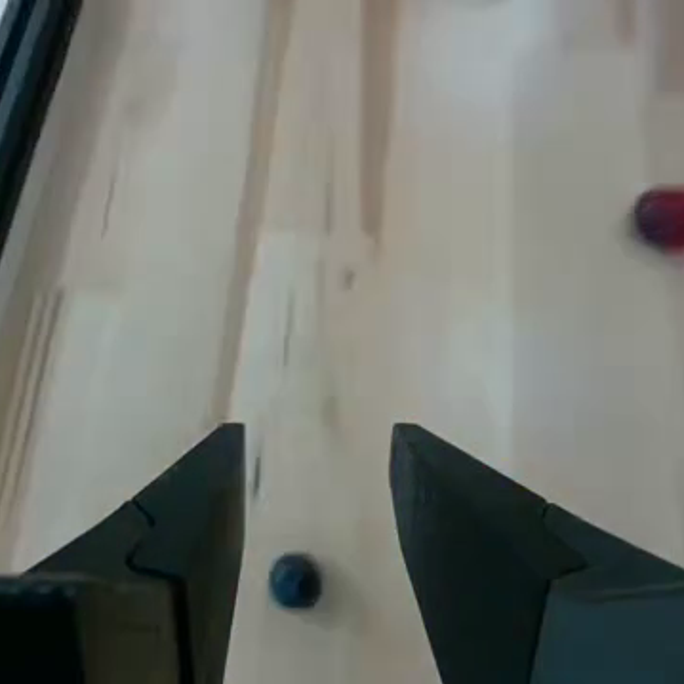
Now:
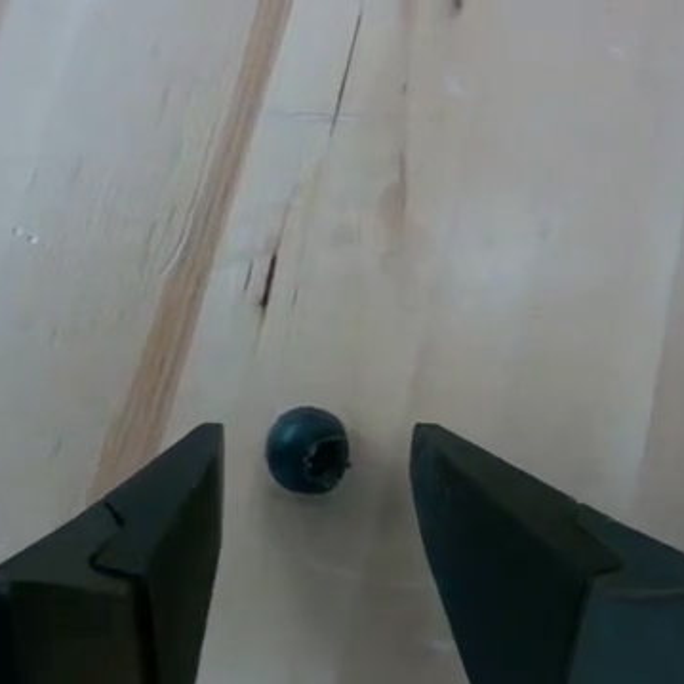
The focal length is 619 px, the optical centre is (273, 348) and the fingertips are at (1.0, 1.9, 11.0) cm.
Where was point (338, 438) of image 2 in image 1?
[314, 574]
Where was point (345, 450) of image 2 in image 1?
[318, 575]
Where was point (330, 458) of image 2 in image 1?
[310, 586]
